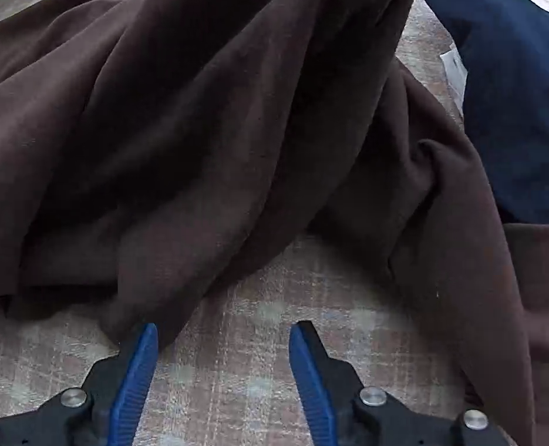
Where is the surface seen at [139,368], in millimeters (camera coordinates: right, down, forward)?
(-35, 38, 85)

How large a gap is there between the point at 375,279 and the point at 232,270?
0.243 feet

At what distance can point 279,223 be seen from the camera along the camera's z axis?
162mm

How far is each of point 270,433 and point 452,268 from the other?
114mm

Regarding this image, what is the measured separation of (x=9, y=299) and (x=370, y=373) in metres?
0.22

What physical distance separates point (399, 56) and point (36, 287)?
0.31 meters

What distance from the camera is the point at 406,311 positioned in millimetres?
177

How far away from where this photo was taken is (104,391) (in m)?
0.07

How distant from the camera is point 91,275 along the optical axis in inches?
6.49

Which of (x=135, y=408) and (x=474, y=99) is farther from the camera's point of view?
(x=474, y=99)

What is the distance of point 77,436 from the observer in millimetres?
56

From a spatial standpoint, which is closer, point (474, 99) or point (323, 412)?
point (323, 412)

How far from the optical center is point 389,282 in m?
0.18

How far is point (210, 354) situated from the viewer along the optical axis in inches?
6.68

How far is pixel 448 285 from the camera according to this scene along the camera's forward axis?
5.81 inches

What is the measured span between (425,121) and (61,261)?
0.20m

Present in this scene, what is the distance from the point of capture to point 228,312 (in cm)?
17.8

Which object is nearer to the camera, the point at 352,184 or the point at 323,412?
the point at 323,412

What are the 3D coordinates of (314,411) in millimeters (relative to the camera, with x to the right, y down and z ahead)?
(11, 46, 81)

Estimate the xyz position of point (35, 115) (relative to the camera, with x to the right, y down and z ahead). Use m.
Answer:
(-0.102, -0.049, 0.128)

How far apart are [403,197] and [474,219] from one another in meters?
0.04
